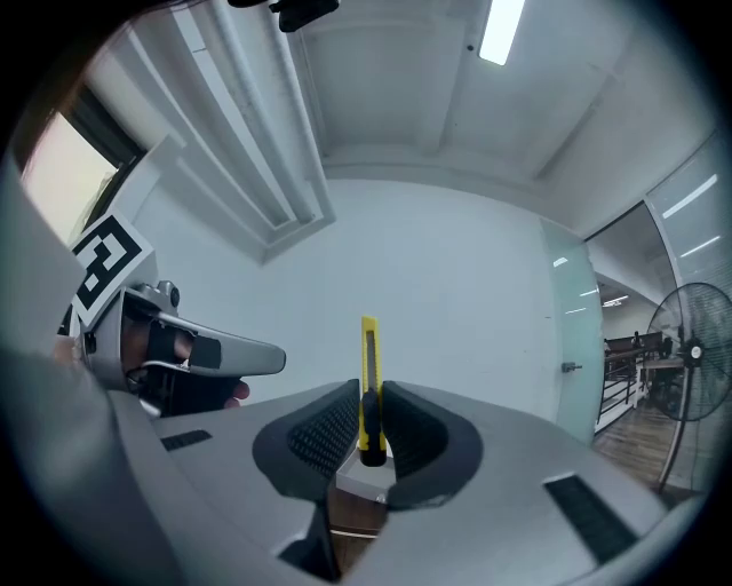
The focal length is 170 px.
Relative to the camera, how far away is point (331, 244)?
1.421 m

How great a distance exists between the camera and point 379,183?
5.384ft

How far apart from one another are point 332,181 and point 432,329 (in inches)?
69.43

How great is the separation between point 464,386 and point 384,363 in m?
0.635

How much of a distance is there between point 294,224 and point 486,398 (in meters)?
2.210

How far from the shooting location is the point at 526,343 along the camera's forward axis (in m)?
1.177

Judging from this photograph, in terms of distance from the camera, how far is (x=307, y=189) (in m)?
1.572

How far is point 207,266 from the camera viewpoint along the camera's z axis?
888 mm

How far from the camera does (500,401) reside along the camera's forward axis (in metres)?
1.053

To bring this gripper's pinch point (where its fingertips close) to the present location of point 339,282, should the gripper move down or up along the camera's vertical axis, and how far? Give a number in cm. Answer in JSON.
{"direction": "up", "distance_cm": 14.8}

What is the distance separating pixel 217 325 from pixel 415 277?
1.506 m

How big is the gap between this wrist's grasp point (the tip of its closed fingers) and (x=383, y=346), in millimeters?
1131

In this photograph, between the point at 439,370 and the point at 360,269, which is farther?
the point at 360,269

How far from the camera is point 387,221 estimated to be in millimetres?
1490

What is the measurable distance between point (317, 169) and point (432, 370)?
1.547 meters

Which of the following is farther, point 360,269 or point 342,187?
point 342,187

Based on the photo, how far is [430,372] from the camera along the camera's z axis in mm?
1132

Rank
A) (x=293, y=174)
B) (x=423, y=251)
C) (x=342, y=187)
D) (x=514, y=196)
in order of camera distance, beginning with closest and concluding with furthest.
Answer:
(x=293, y=174)
(x=423, y=251)
(x=342, y=187)
(x=514, y=196)

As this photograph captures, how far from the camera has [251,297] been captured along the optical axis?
1293mm

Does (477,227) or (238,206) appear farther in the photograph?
(477,227)

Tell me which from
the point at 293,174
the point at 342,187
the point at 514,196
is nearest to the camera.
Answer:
the point at 293,174

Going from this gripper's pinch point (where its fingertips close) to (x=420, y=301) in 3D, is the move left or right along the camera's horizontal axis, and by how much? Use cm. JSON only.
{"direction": "right", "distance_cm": 40.4}

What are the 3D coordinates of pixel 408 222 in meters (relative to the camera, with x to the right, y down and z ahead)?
(0.372, -0.655, 1.489)

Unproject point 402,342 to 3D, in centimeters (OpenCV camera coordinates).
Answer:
(24.2, 34.4, 119.4)

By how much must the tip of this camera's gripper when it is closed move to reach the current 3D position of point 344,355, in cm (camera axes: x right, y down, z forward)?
(-15.6, 37.5, 106.6)

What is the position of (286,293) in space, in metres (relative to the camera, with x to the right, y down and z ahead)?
(-0.649, -0.007, 1.303)

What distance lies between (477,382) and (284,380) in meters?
1.442
